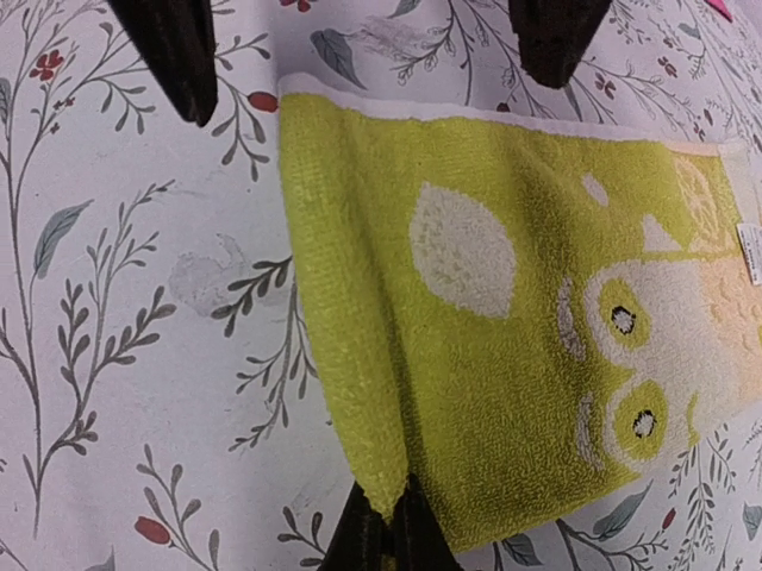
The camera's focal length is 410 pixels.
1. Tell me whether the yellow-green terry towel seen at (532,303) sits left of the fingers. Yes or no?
no
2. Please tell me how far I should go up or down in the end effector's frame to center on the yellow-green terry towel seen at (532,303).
up: 3.3 centimeters
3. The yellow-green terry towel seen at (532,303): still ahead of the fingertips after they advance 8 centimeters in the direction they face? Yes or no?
no
